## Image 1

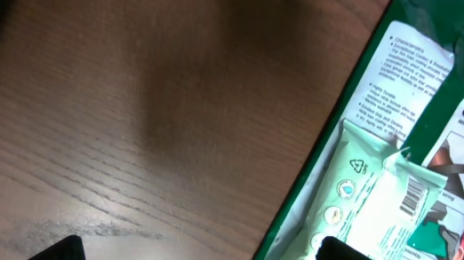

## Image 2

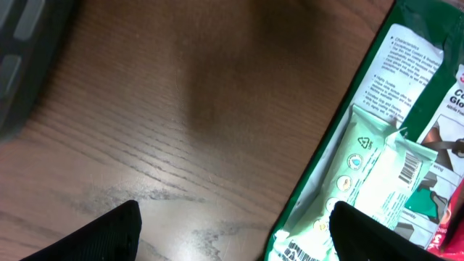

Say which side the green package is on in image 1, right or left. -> right
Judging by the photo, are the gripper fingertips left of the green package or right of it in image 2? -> left
